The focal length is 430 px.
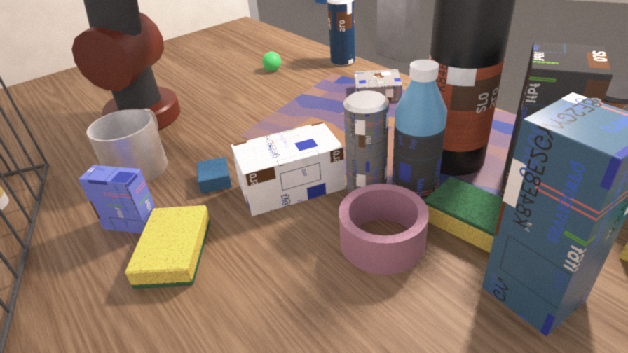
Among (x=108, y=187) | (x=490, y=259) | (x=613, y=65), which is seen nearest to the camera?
(x=490, y=259)

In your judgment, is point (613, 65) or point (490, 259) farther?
point (613, 65)

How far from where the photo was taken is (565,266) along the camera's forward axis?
0.347 metres

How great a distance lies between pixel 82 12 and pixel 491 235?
1.008 meters

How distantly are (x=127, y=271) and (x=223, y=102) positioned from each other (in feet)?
1.443

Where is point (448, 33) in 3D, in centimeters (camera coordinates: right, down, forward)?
(15.2, -16.2, 49.1)

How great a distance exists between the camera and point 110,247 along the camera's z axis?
0.534m

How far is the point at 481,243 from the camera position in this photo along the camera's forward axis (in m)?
0.479

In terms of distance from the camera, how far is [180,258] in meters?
0.472

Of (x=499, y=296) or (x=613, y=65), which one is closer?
(x=499, y=296)

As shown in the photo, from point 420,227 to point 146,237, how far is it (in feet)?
1.016

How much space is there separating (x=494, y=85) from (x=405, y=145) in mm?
136

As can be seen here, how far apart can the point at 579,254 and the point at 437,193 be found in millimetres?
198

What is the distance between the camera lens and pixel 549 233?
34.6 centimetres

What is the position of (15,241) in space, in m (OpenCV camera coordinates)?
(-0.383, 0.083, 0.556)

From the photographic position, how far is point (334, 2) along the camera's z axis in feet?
2.767

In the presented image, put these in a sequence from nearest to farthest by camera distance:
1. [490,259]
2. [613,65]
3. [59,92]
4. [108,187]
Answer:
[490,259] < [108,187] < [59,92] < [613,65]

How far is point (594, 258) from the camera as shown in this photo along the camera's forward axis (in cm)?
35.9

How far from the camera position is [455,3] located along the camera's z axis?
0.468 metres

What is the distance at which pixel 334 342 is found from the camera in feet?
1.338

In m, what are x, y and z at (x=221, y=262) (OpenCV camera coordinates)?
(-0.107, 0.099, 0.500)

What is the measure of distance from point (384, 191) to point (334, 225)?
0.249ft
